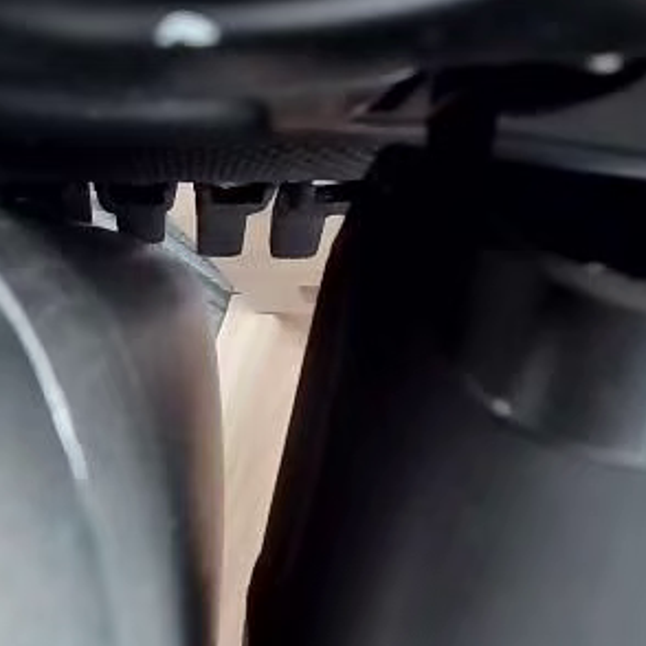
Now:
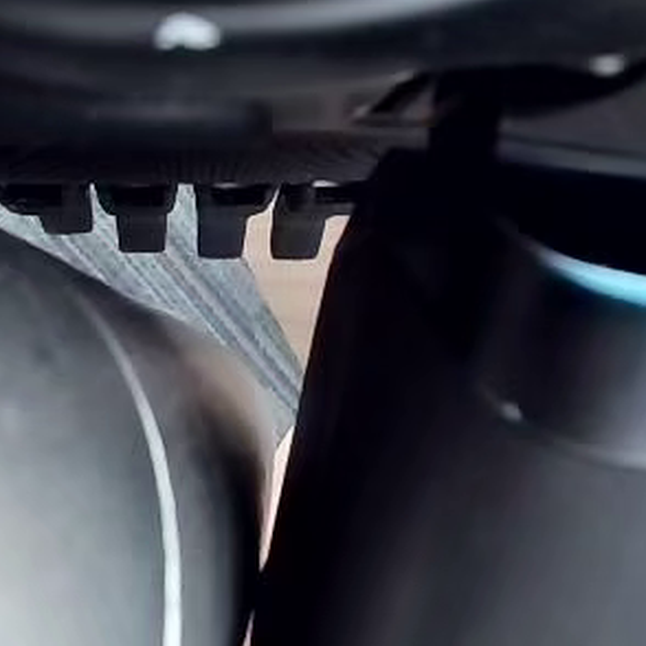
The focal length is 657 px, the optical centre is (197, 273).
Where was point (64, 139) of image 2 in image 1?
on the gripper
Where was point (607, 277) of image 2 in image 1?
moved
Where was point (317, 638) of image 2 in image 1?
on the gripper
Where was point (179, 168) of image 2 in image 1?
on the gripper
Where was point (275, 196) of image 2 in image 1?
on the gripper
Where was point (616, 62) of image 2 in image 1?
on the gripper
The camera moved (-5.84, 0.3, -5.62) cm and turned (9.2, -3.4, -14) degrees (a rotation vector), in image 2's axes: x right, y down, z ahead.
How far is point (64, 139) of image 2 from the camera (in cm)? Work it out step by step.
Same point in image 1: it moves with the camera, so can't triangulate
Estimated depth ≈ 6.7 cm
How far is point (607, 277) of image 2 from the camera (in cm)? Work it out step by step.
Same point in image 1: it moved, so can't triangulate
Estimated depth ≈ 4.4 cm
